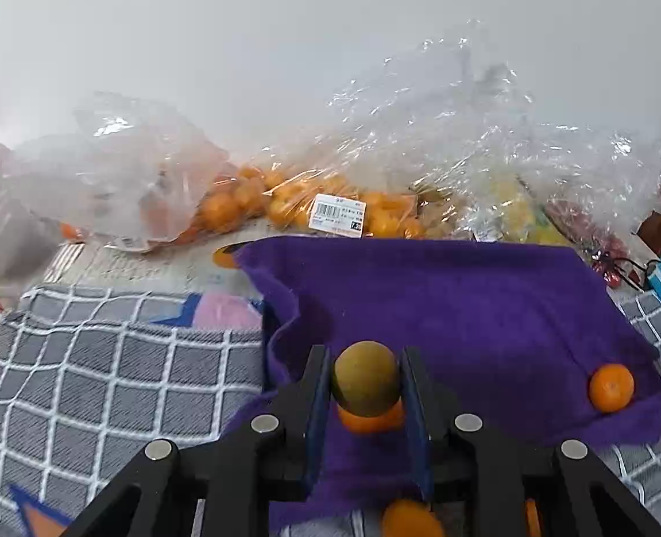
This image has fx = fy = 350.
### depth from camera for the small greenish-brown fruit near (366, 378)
0.106 metres.

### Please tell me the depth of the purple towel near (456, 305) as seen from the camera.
0.300 metres.

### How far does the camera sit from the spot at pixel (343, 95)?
0.315 metres.

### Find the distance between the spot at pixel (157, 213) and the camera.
0.232 metres.

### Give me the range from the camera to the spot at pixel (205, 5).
0.281 metres.

